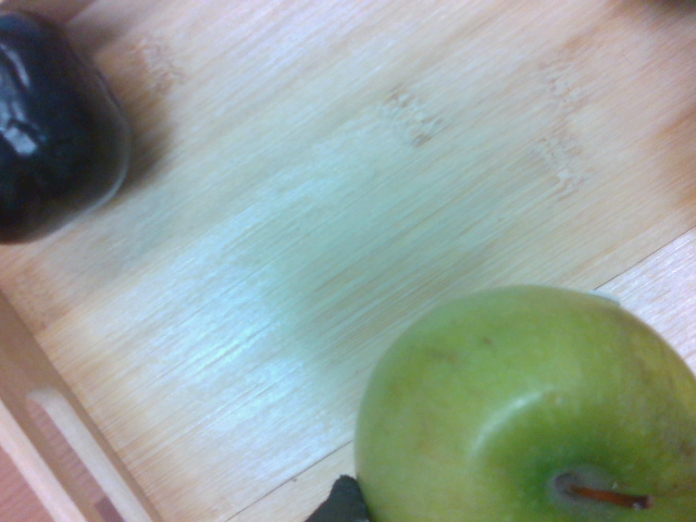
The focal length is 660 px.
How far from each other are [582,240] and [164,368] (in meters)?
0.134

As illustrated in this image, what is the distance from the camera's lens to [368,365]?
0.206m

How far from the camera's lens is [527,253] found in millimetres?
202

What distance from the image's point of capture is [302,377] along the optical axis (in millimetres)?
206

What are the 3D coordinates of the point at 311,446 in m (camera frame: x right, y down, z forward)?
(-0.011, 0.058, 0.208)

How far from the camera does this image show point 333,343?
20.5 cm

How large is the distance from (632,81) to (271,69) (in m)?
0.108

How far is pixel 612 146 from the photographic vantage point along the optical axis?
0.653 ft

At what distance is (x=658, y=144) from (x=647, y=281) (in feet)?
0.135

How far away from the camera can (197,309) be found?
20.5 centimetres

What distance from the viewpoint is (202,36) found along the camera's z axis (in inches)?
7.86

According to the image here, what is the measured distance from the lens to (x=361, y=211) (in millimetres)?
202

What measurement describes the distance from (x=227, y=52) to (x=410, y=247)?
8.1cm

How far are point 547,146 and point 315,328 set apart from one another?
0.294ft

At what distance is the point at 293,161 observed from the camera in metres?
0.201

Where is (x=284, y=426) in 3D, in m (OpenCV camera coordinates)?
(-0.020, 0.052, 0.207)

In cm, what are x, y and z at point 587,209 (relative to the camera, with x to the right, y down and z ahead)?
(7.3, -1.6, 20.0)

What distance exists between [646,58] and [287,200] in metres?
0.115
